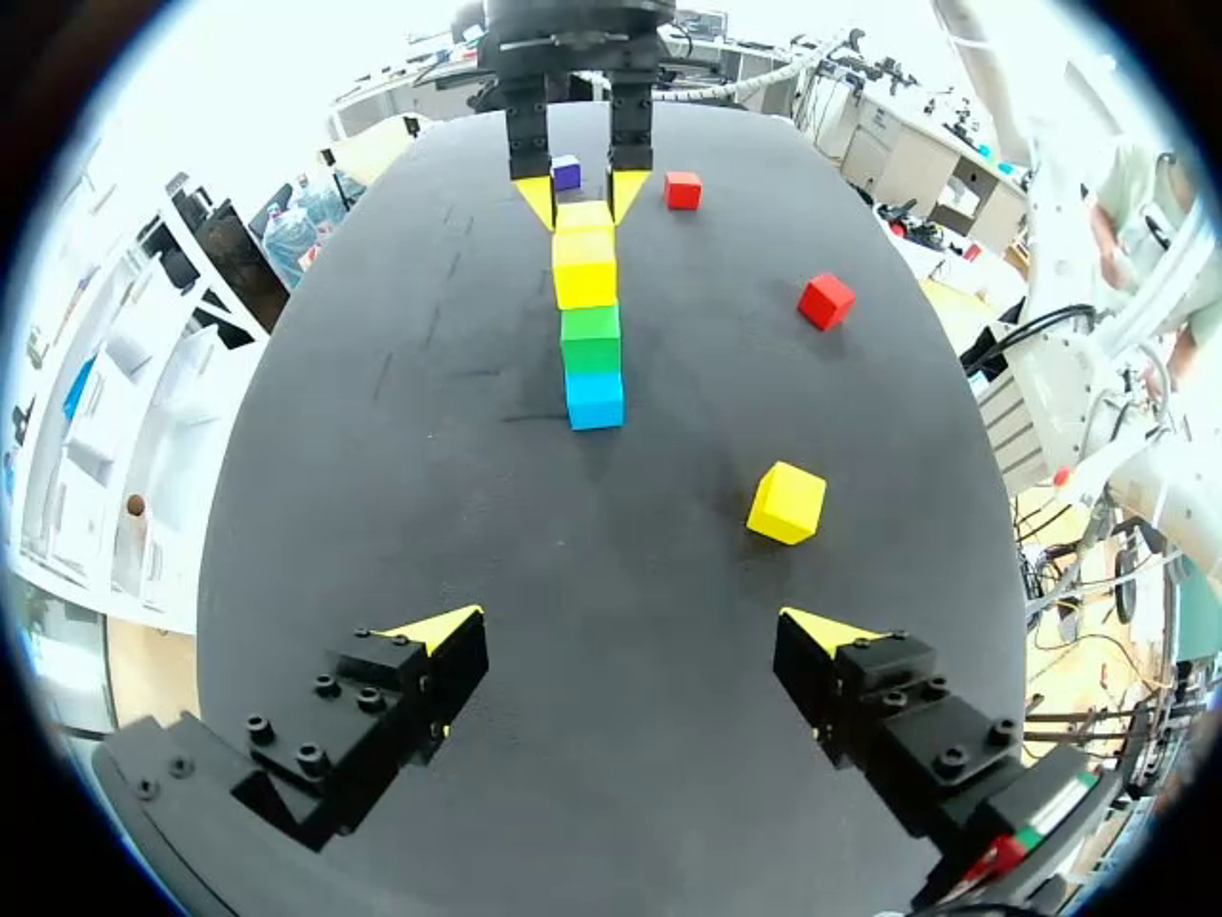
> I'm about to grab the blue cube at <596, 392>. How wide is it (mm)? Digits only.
30
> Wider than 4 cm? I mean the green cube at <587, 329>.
nope
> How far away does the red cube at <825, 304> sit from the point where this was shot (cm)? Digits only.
25.8
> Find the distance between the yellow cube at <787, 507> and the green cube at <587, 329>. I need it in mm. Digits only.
135
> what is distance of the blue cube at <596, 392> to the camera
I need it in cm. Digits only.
21.3
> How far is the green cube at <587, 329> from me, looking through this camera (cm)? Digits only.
19.2
